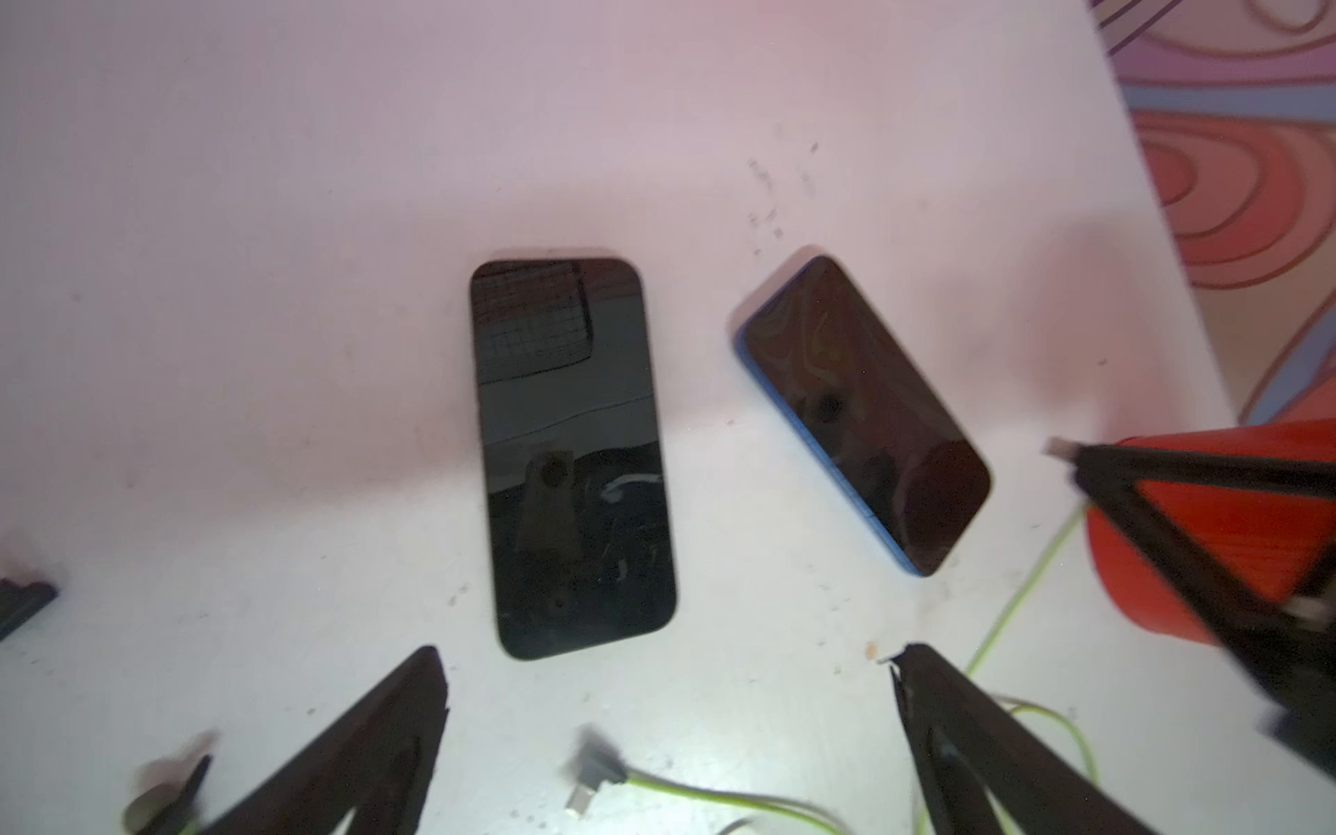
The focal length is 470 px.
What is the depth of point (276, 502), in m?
0.17
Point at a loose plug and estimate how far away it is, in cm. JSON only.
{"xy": [600, 767], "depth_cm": 18.1}
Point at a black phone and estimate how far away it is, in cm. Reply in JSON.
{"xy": [575, 457], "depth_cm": 19.2}
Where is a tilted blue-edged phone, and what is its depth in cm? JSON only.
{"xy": [864, 412], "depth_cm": 23.1}
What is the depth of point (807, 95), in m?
0.26
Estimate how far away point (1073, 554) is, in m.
0.26
